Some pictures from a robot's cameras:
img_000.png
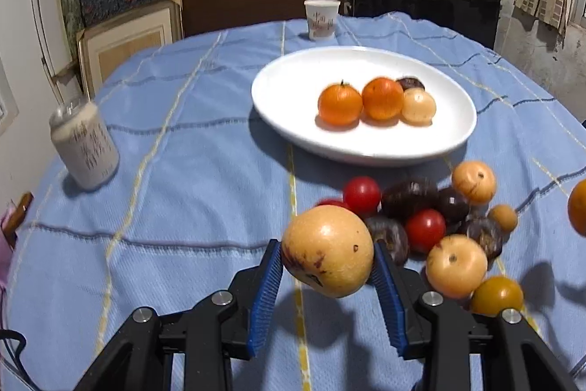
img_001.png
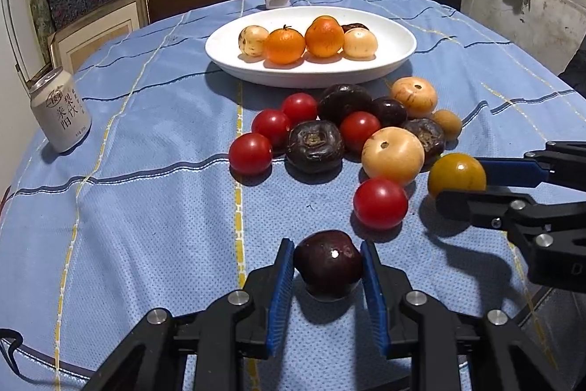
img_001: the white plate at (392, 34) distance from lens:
33 centimeters
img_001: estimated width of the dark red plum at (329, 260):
3 centimeters
